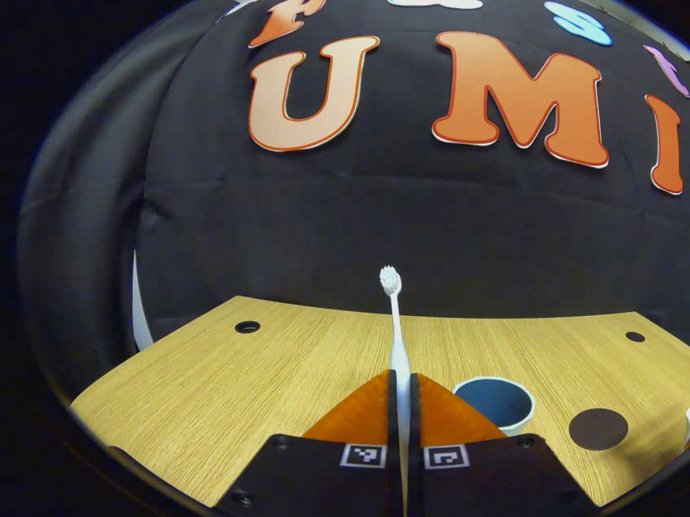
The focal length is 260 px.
Along the viewing direction, how far away is the table near (209, 385) (inches)? Roughly is fine.
12
What's the range from the camera to the surface at (327, 268) (inches)? Roughly is fine.
22
How far from the table near (209, 385) is the surface at (327, 268) (inches)? Roughly is fine.
14
Calculate the distance from the surface at (206, 283) to the surface at (392, 280). Give it in inches. Roughly is fine.
25
